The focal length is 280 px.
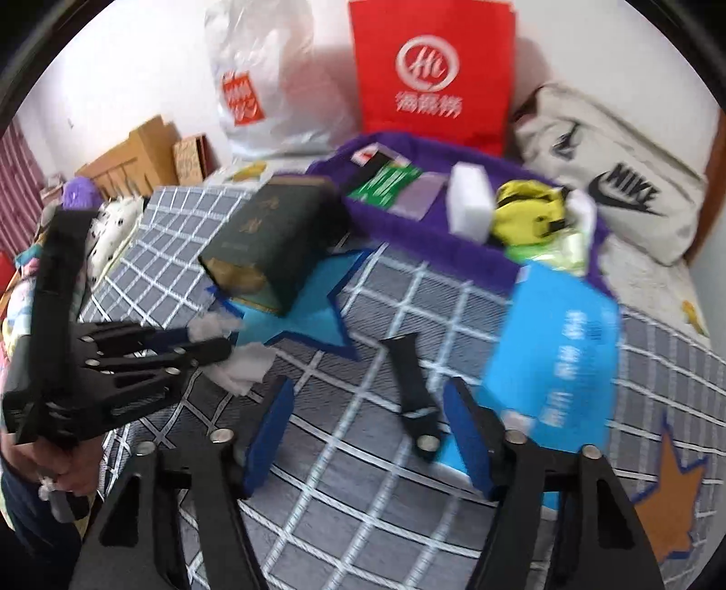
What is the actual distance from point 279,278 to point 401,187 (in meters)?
0.193

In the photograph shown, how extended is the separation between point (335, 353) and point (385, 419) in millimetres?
63

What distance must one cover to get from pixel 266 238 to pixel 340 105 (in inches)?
12.87

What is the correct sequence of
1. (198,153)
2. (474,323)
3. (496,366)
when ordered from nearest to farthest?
(496,366) → (474,323) → (198,153)

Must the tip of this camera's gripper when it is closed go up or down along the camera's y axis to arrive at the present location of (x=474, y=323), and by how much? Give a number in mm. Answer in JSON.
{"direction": "up", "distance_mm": 25}

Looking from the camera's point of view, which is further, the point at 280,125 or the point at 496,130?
the point at 280,125

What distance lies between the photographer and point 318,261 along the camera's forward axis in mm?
258

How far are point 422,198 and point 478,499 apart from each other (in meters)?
0.295

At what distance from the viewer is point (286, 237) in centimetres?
20.2

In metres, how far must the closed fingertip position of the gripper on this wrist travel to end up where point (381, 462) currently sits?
0.067

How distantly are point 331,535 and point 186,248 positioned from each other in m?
0.348

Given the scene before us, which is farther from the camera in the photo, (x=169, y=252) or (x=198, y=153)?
(x=198, y=153)

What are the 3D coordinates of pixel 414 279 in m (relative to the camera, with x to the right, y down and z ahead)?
(0.039, -0.026, 0.241)

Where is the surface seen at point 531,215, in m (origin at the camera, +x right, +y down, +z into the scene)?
(0.141, -0.081, 0.204)

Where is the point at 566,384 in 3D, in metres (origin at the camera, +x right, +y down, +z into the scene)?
(0.106, 0.041, 0.119)

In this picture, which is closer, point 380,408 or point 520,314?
point 520,314

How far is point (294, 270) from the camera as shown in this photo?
0.220 m

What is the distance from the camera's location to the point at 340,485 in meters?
0.150

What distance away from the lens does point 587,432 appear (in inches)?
4.03

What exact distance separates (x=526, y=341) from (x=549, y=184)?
27.7 cm

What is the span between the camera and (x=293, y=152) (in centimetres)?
40.8

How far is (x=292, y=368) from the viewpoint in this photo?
202 millimetres

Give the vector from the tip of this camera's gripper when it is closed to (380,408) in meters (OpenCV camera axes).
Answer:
(0.007, 0.031, 0.052)

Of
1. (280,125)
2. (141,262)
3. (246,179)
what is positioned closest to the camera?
(141,262)

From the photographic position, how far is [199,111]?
544 mm

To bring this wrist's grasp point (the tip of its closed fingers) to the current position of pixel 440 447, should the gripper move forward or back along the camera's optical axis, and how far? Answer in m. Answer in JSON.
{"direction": "forward", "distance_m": 0.030}

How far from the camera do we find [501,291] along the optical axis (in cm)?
22.0
